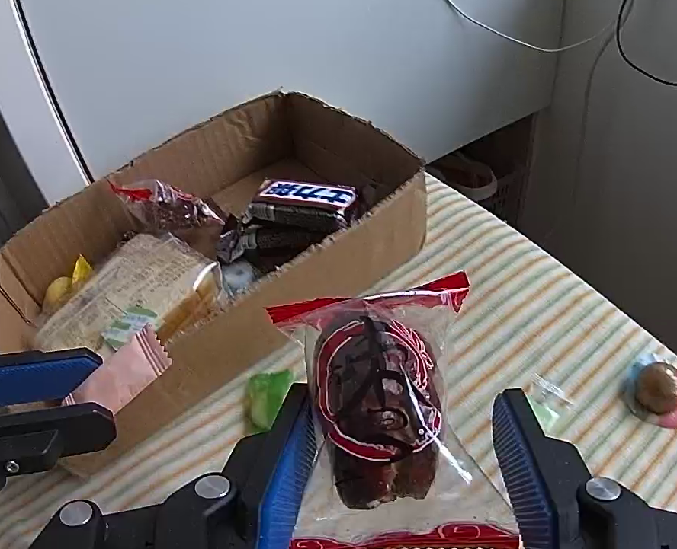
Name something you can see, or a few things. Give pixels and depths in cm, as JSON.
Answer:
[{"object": "cake bag", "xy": [378, 399], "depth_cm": 10.1}]

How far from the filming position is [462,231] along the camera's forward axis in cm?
29.9

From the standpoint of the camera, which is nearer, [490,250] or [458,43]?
[490,250]

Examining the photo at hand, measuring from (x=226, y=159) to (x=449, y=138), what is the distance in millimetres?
327

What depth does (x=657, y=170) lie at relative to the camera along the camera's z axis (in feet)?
1.681

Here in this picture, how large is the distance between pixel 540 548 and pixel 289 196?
0.234 metres

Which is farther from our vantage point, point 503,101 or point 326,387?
point 503,101

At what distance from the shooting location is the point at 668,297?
583mm

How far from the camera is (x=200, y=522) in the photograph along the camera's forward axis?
6.9 cm

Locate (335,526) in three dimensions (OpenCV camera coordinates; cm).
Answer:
(-0.2, 5.6, 9.4)

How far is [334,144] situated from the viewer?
0.328m

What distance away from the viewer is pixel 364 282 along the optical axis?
0.886ft

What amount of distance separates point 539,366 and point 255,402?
0.150 metres

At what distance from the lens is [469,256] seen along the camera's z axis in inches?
11.19

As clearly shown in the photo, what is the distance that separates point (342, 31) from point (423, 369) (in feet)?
1.270

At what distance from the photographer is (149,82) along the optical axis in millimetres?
330

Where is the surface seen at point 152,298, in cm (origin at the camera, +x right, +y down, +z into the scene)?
(-10.0, 1.3, 23.7)

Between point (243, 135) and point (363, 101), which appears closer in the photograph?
point (243, 135)
